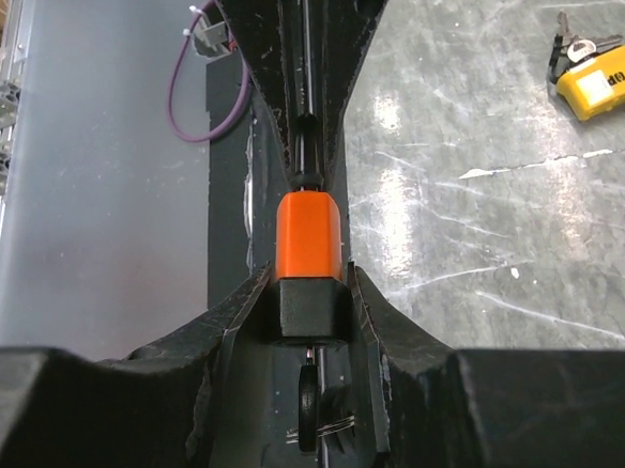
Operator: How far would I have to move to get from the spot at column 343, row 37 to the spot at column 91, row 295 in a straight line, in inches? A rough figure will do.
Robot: That's roughly 20in.
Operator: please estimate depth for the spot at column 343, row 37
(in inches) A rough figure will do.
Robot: 4in, roughly.
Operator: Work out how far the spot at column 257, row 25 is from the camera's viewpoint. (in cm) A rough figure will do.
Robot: Somewhere near 11cm.
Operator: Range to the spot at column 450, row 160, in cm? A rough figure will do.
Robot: Its depth is about 36cm.
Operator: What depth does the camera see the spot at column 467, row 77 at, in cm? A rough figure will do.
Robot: The camera is 37cm from the spot at column 467, row 77.
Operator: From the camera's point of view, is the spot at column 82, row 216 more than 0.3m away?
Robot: yes
